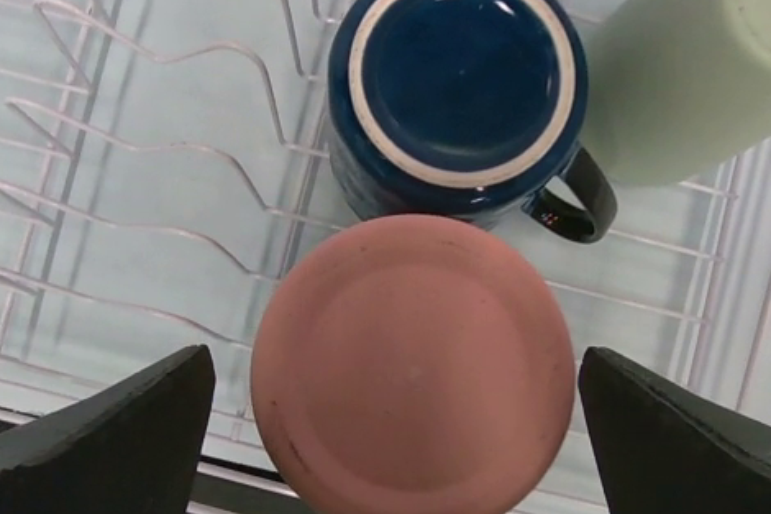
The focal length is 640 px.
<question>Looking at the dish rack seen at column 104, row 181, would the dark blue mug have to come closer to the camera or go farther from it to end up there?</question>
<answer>farther</answer>
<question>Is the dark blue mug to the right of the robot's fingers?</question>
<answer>yes</answer>
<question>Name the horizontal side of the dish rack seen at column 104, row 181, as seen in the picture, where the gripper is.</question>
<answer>right</answer>
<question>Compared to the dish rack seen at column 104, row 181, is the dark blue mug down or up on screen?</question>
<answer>up</answer>
